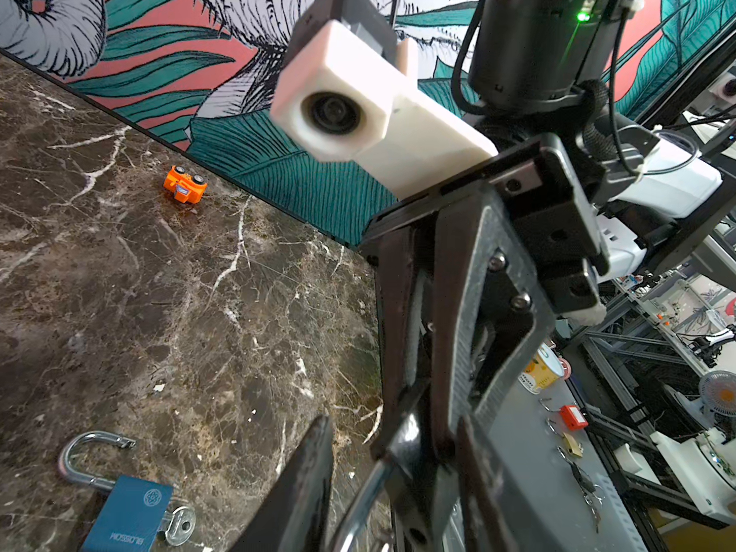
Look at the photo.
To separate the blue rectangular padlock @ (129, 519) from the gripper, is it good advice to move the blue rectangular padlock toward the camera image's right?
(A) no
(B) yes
A
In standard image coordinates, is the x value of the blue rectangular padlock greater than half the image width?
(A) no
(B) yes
A
